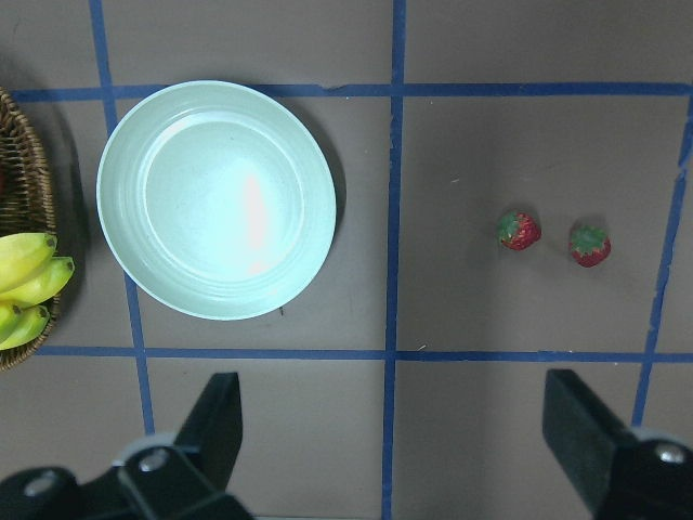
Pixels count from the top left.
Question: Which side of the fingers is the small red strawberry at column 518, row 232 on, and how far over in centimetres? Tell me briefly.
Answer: Close to 11.4 centimeters to the right.

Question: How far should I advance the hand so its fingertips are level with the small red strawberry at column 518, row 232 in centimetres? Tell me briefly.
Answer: Looks like 26.1 centimeters.

